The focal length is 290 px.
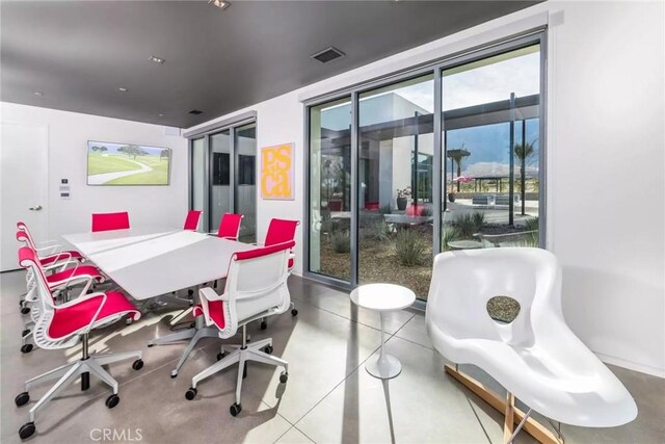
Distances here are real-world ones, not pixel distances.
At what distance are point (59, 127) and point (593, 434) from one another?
315 inches

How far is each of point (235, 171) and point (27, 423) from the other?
184 inches

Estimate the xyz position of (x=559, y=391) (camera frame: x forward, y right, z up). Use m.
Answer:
(1.26, 0.97, -0.73)

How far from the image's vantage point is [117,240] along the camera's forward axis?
3441 millimetres

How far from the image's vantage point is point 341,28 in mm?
2781

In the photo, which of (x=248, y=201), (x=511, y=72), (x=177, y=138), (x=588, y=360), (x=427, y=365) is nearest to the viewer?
(x=588, y=360)

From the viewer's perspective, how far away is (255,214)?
5.41m

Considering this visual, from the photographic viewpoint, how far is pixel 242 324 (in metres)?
1.98

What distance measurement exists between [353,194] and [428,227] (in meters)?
1.08

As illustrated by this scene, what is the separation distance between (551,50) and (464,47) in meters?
0.70

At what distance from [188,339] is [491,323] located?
249 cm

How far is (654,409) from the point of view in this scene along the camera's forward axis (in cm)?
179

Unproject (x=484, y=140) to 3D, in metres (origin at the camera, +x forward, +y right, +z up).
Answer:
(2.89, 1.50, 0.80)

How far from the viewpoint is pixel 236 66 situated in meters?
3.58

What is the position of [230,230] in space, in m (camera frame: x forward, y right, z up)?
(4.31, -1.51, -0.12)

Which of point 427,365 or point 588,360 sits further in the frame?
point 427,365

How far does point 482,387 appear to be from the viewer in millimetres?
1920

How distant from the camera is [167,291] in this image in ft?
5.76

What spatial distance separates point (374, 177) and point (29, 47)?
13.1 feet

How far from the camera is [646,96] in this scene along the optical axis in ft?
6.70

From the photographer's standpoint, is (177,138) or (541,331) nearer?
(541,331)

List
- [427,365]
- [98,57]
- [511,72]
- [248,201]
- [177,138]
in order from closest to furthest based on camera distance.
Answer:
[427,365] → [511,72] → [98,57] → [248,201] → [177,138]

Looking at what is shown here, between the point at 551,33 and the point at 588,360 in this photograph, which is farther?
the point at 551,33
